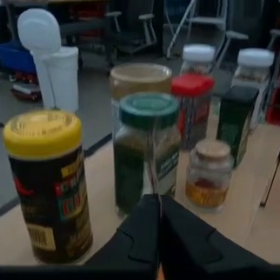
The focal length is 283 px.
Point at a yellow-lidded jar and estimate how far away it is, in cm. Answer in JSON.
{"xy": [45, 188], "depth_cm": 17.5}
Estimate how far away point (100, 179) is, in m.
0.325
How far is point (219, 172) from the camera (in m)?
0.244
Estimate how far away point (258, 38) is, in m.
3.175
